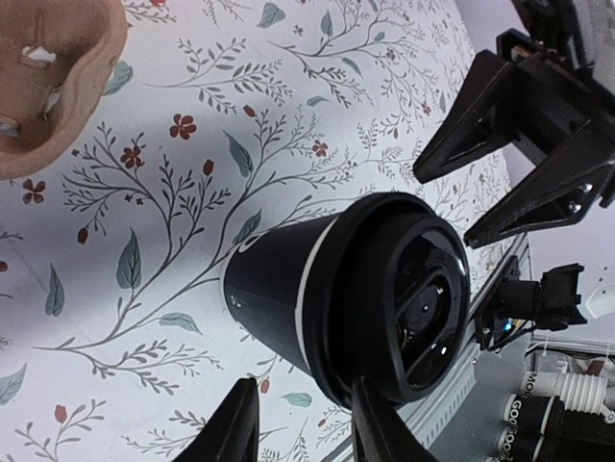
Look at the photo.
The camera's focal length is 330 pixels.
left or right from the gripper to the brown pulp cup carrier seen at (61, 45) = left
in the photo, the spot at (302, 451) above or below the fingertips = below
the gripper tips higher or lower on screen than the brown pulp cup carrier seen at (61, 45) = lower
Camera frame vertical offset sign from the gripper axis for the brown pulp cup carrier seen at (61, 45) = up
